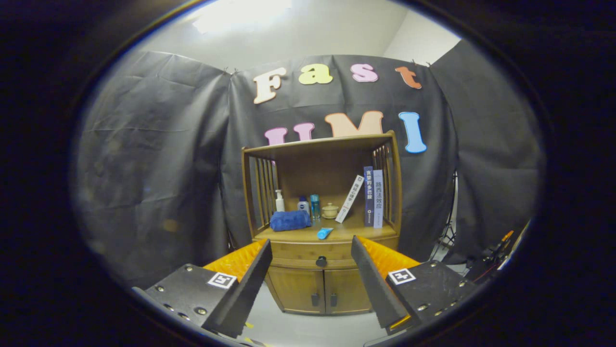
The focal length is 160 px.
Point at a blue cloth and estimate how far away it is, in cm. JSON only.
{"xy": [294, 220], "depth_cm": 64.3}
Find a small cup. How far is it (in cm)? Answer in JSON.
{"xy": [330, 210], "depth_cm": 74.3}
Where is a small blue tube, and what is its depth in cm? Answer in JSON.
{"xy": [326, 230], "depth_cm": 55.0}
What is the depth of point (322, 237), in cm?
51.9
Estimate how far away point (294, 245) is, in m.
0.511
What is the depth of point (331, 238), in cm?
51.9
